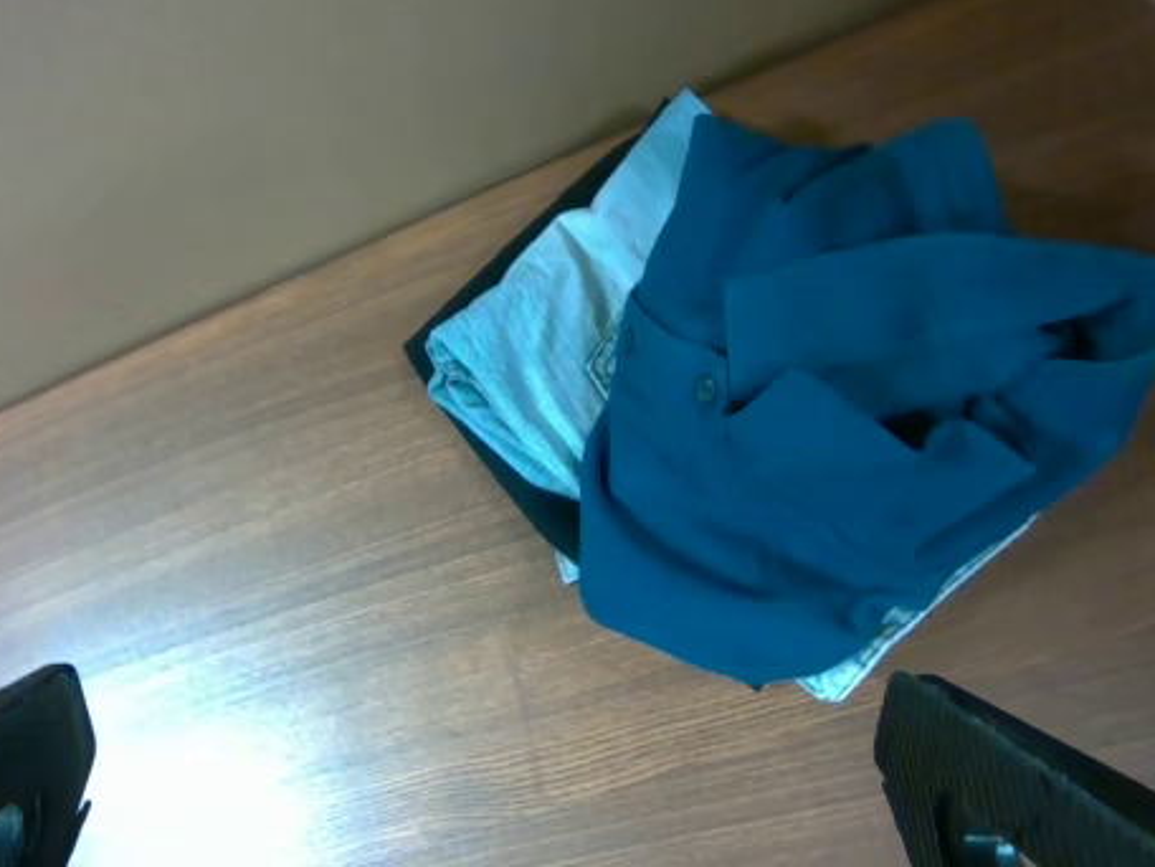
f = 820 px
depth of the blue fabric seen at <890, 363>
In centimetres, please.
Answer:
Approximately 32.3 centimetres
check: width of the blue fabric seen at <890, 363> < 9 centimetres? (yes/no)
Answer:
No
